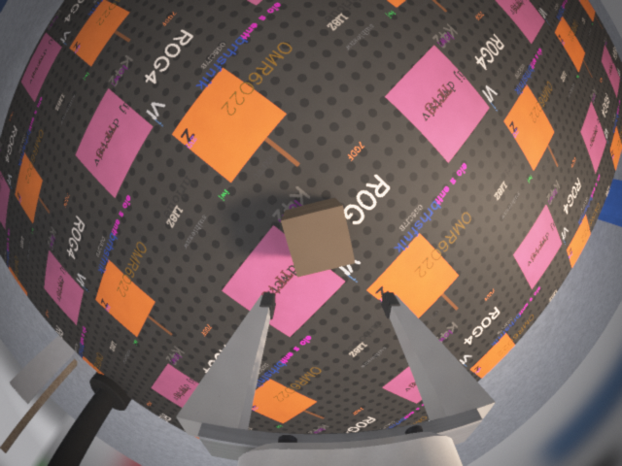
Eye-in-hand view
Tell me the distance from the viewpoint to the point at (125, 202). Roughly is fine. Answer: 23 centimeters
How far into the scene is the block @ (318, 237), counting from the camera? Roughly is fine. Answer: 20 centimeters
I'd like the distance from the camera to the point at (99, 128). Roughly is fine. Answer: 21 centimeters
how far away is the point at (60, 127) from the camera in this shot
Roughly is fine. Answer: 20 centimeters
How do the point at (311, 432) and the point at (519, 207) compare, which is closer to the camera? Answer: the point at (519, 207)
Could you work out the distance between the block @ (318, 237) and the point at (99, 128)? Roughly is fine. Answer: 28 centimeters
Looking at this photo, what's the depth of the point at (177, 231)? Roughly is fine. Answer: 24 centimeters
